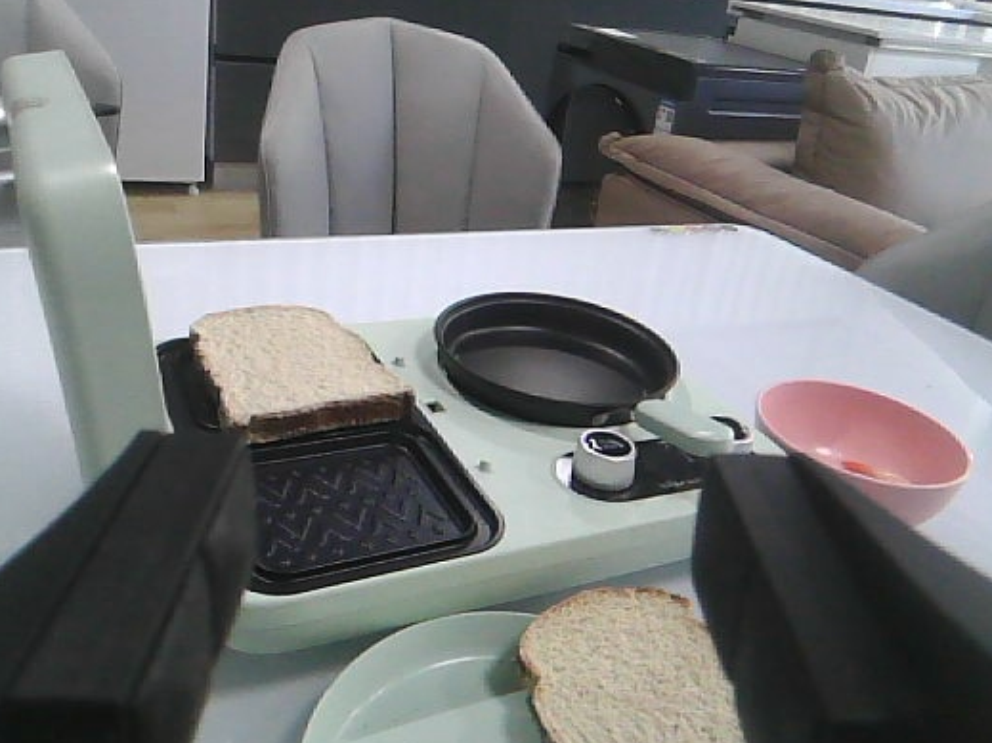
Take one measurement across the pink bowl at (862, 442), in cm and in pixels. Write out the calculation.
Physical size ≈ 13.5 cm
Edges: (774, 385), (958, 491)
Size in the image = √((958 − 774)² + (491 − 385)²) = 212 px
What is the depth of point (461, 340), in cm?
65.6
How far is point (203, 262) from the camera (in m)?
0.88
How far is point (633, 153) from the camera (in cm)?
203.5
